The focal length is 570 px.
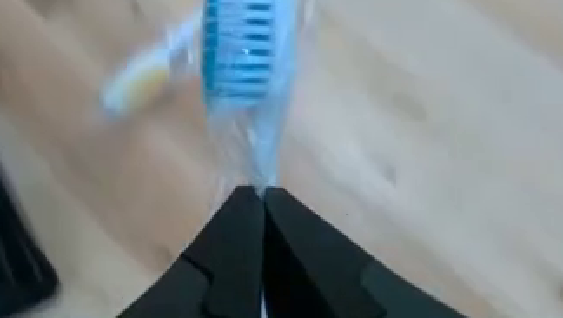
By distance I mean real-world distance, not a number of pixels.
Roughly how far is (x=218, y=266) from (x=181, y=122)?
0.167 metres

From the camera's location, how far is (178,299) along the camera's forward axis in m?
0.064

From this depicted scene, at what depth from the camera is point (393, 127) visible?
0.233m

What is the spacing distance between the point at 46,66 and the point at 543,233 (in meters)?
0.211

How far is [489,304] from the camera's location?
0.705 feet

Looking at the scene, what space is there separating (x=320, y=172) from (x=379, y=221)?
1.12 inches

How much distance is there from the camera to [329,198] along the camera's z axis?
0.225 metres

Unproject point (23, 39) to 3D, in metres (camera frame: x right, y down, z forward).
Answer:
(-0.119, -0.055, 0.244)

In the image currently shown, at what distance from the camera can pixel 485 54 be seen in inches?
9.53

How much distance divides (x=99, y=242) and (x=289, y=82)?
3.97 inches

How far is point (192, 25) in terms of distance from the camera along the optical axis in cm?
24.6

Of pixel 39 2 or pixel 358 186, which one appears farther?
pixel 39 2

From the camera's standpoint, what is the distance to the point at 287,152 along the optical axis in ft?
0.753

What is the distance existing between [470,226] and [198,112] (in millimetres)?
113

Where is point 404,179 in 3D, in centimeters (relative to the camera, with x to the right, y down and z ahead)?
(4.6, 0.8, 22.7)

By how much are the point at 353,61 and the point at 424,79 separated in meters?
0.029

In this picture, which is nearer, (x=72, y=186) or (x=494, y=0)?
(x=72, y=186)

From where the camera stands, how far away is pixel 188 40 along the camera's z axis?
0.244m

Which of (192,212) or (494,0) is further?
(494,0)

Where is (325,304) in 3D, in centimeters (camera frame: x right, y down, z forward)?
(0.5, 1.7, 6.7)

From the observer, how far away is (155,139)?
0.757 ft
